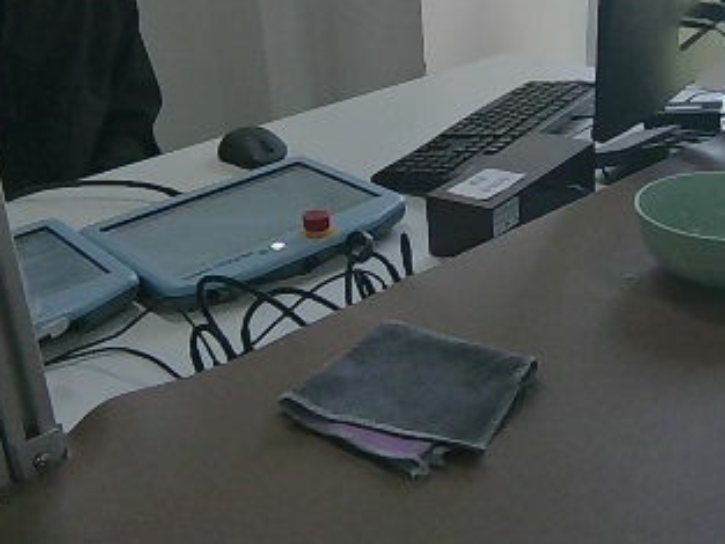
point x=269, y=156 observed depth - 55.2 inches
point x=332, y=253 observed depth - 44.3 inches
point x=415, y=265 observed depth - 44.0 inches
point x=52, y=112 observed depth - 61.6 inches
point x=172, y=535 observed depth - 23.5 inches
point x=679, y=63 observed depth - 45.2 inches
